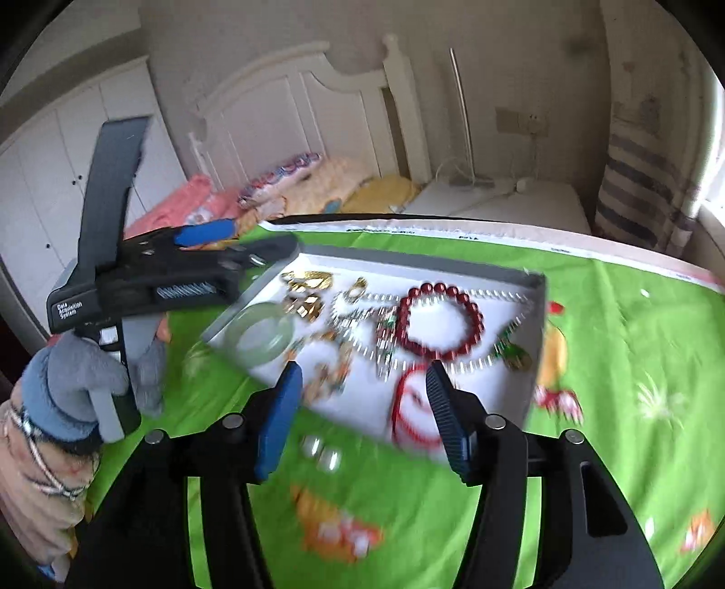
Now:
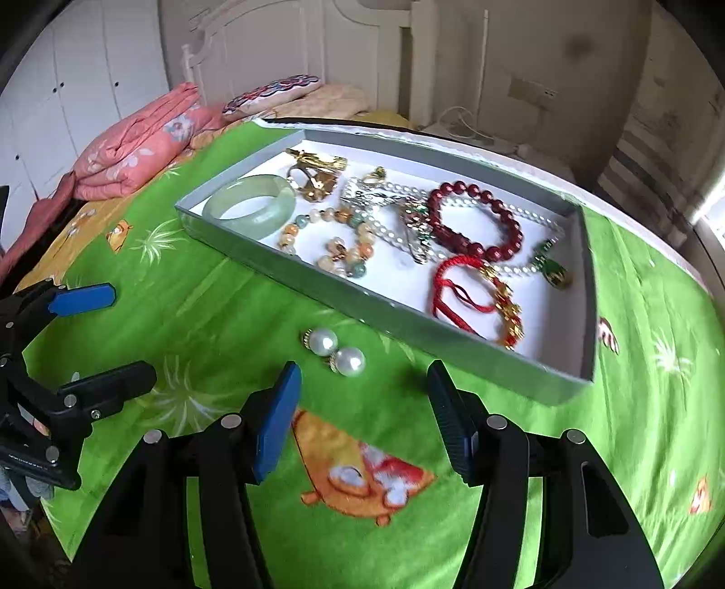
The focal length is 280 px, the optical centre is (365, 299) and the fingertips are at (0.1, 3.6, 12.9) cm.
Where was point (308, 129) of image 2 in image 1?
[305, 235]
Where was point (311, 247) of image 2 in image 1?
[306, 368]
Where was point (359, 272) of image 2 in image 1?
[337, 392]
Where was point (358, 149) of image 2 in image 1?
[344, 259]
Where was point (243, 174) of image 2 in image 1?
[249, 301]
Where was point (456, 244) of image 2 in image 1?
[418, 352]
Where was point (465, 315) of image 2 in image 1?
[417, 422]
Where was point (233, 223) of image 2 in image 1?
[245, 353]
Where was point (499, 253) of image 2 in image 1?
[455, 354]
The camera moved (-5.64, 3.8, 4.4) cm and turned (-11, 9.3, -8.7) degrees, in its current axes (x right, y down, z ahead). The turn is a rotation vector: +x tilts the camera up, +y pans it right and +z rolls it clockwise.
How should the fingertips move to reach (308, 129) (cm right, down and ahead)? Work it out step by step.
Match in image 1: (305, 235)
Lens distortion: too large to triangulate
Depth: about 26.3 cm
Right of the camera: about -6.3 cm
Down from the camera: about -18.8 cm
From the fingertips = (right, down, depth) - fingertips = (-6.3, -18.8, 26.3) - (0.1, 3.6, 12.9) = (-6.4, -22.4, 13.4) cm
Between the fingers? no
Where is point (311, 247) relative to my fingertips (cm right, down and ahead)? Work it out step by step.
Match in image 1: (306, 368)
Lens distortion: small
Without the rotation = (306, 368) rotated by (11, -9.3, 8.7) degrees = (253, 302)
Shift in x = 253 - 311 = -58 px
Pixels from centre = 253 - 365 = -112 px
Depth = (focal length * move right - pixels from centre * move ahead) / shift = (280 * (-5.64) - (-112) * 4.4) / (-58) = (-1579.2 - (-492.8)) / (-58) = -1086.4 / (-58) = 18.7 cm
Right of the camera = (x - centre x) * depth / focal length = (311 - 365) * 18.7 / 280 = -3.6 cm
Down from the camera = (y - centre y) * depth / focal length = (247 - 299) * 18.7 / 280 = -3.5 cm
From the fingertips = (right, down, depth) - fingertips = (-3.6, -3.5, 18.7) - (0.1, 3.6, 12.9) = (-3.7, -7.1, 5.8) cm
Between the fingers? no
